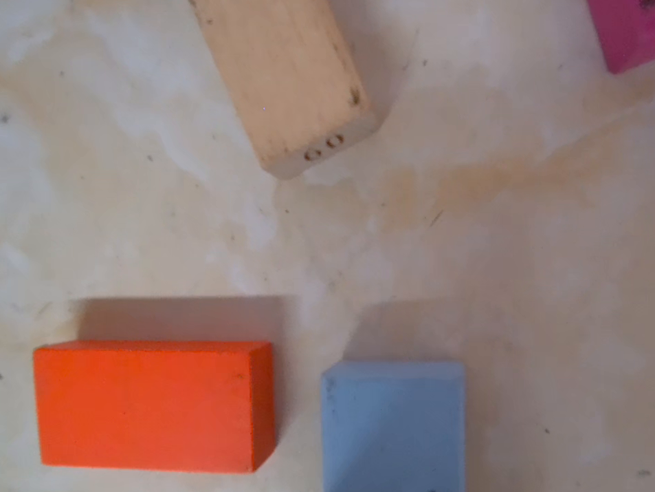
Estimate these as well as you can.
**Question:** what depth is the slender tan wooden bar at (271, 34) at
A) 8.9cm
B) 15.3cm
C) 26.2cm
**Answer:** A

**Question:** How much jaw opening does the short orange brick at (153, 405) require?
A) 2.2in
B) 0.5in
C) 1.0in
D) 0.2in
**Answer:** C

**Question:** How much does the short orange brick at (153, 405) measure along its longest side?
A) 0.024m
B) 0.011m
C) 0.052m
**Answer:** C

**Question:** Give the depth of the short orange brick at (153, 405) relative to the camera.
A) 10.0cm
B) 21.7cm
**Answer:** A

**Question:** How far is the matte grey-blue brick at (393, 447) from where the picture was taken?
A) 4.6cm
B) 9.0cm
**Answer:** B

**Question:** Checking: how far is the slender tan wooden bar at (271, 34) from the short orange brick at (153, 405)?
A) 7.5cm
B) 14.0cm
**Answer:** A

